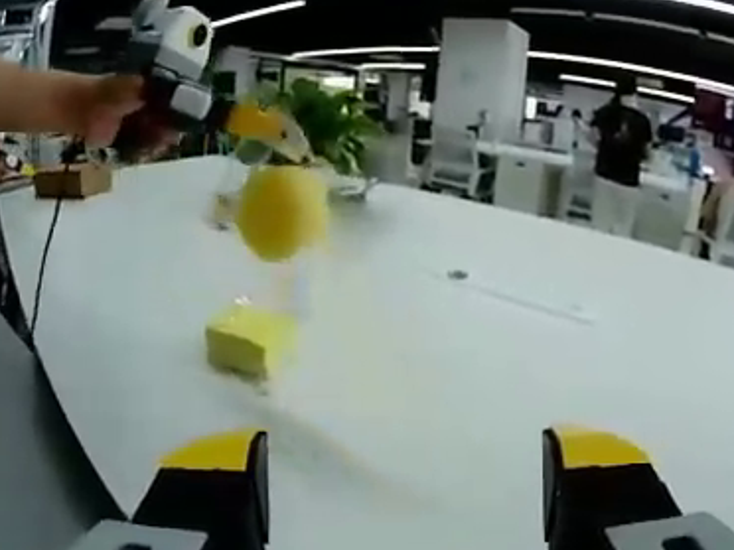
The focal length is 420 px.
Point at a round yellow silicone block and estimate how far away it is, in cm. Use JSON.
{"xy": [285, 213], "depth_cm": 30.7}
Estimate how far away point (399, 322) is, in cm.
53.9
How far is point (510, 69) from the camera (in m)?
5.259
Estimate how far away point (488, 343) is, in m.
0.503
